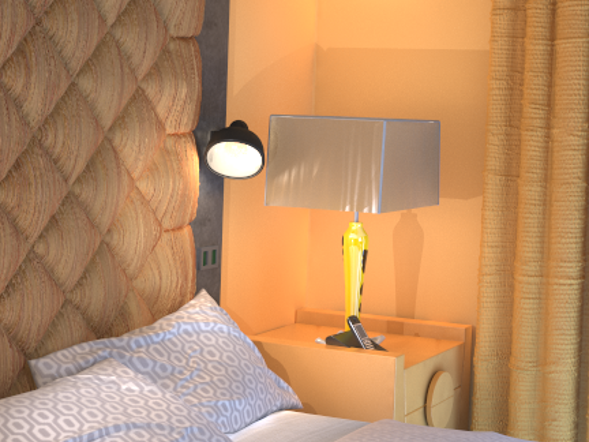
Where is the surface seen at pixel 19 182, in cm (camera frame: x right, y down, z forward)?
(-69, -10, 315)

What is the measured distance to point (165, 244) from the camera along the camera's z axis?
3.75 m

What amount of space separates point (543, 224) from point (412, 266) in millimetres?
630

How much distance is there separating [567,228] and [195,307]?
1257 millimetres

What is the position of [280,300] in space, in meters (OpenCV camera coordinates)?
(-0.05, 0.30, 4.56)

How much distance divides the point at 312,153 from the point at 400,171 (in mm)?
287

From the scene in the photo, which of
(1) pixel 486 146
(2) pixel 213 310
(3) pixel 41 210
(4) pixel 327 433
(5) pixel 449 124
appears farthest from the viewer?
(5) pixel 449 124

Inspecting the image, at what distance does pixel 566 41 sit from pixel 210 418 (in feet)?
5.58

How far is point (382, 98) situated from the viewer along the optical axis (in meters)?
4.53

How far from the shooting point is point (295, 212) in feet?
15.1

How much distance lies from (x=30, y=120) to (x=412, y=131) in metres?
1.31

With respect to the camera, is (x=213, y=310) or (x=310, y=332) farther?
(x=310, y=332)

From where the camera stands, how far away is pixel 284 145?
3951 mm

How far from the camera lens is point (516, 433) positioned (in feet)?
13.5

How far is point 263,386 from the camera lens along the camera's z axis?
3598 mm

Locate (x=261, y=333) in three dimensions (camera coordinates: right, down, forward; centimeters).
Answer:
(-12, 41, 445)

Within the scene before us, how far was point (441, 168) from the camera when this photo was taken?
14.5ft

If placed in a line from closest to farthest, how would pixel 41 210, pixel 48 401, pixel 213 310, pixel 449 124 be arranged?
pixel 48 401, pixel 41 210, pixel 213 310, pixel 449 124

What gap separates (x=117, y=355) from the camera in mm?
3391

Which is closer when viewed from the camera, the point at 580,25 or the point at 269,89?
the point at 580,25

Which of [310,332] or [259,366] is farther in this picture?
[310,332]

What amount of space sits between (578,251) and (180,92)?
142 cm

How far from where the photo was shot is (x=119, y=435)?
9.58 feet
